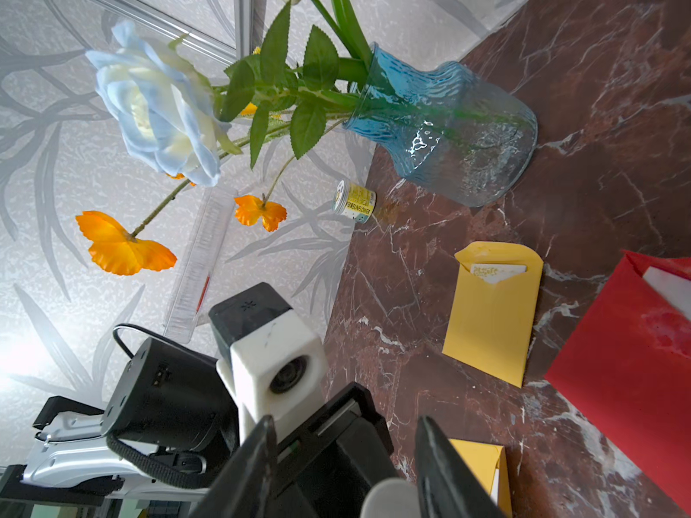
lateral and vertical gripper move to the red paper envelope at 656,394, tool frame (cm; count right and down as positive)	(19.5, 6.3)
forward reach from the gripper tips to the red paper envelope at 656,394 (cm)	6.7
